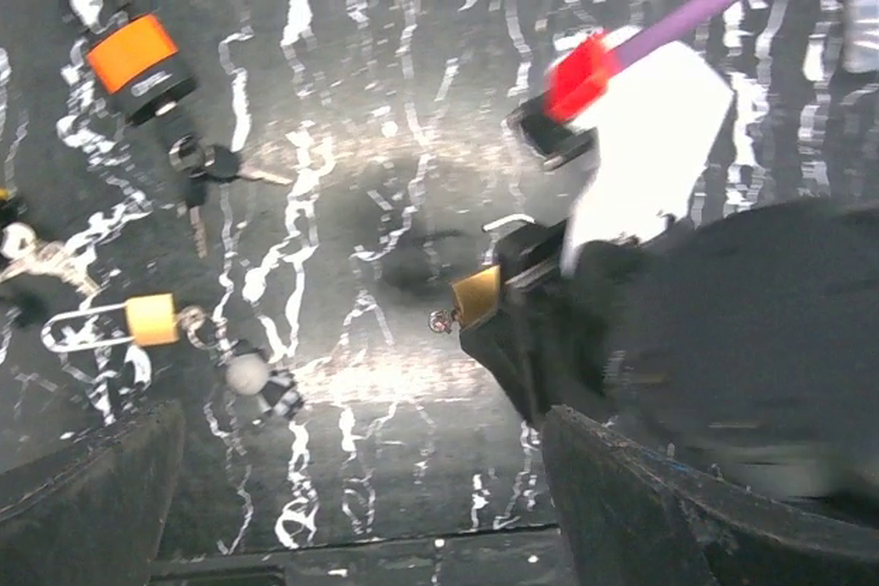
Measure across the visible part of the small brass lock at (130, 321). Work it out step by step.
True size ≈ 9.9 cm
Edges: (43, 326), (206, 318)
Apparent size = √((206 − 43)² + (326 − 318)²) = 163 px
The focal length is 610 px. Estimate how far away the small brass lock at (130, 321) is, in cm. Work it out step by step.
Depth = focal length × true size ÷ apparent size = 610 × 9.9 ÷ 163 = 37.0 cm
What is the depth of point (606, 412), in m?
0.24
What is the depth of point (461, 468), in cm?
43.9
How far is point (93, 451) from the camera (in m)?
0.11
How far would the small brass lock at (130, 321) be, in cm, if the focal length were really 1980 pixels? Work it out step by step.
Depth = focal length × true size ÷ apparent size = 1980 × 9.9 ÷ 163 = 120.3 cm
